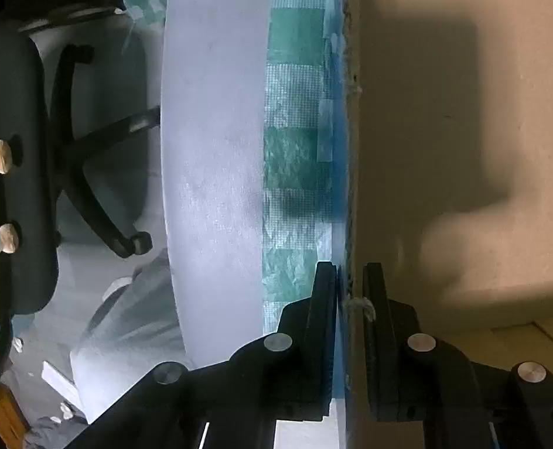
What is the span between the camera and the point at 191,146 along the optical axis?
172mm

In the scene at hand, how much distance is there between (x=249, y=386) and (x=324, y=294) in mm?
42

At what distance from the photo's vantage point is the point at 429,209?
0.547 ft

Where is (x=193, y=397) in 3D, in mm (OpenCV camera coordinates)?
(-20, 39, 74)

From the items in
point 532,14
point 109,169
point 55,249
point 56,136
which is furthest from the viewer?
point 109,169

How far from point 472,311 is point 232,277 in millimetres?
134

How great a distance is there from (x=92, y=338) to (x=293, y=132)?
2.068 feet

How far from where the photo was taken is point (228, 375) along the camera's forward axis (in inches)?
2.93

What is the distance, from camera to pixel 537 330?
0.548 feet

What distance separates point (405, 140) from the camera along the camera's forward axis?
160 mm

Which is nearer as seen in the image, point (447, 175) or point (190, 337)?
point (447, 175)

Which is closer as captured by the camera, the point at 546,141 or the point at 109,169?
the point at 546,141

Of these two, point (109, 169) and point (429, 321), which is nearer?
point (429, 321)

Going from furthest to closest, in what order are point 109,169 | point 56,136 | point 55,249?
point 109,169 > point 56,136 > point 55,249

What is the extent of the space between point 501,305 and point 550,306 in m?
0.04

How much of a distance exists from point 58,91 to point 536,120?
3.521 feet

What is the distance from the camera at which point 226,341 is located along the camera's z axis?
0.648 ft

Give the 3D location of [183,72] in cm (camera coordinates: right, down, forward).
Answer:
(-4.9, -7.3, 16.4)

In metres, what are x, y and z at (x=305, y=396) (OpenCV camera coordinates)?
(0.005, 0.038, 0.073)

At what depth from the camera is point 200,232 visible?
183mm

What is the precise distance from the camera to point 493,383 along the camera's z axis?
65 millimetres

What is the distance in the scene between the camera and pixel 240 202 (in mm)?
176

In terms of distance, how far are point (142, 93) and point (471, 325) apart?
3.271 ft
